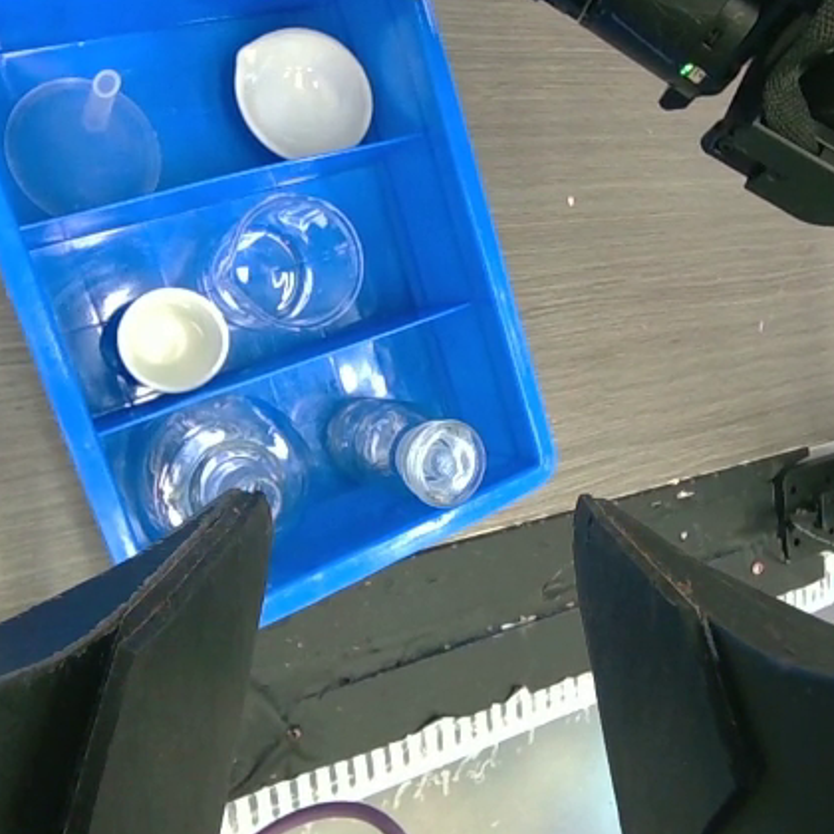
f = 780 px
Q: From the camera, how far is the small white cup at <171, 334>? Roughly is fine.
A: Roughly 33 centimeters.
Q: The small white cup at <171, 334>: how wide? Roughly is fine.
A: It measures about 5 centimeters.
